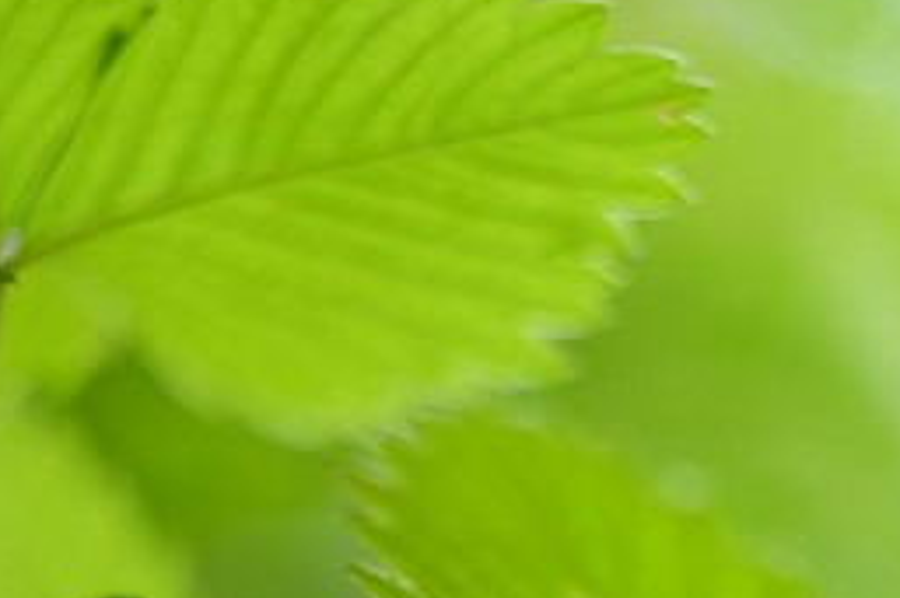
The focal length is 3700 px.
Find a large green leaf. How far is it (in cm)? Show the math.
Location: (362, 176)
Edges: (33, 232), (691, 127)
Apparent size = sqrt((691 - 33)^2 + (232 - 127)^2) = 666 px
Real size: about 5.2 cm
Distance from the camera = focal length * real size / apparent size = 3700 * 5.2 / 666 = 28.9 cm
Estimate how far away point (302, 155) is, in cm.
29.0
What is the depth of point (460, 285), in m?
0.303
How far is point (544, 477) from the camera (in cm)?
24.8
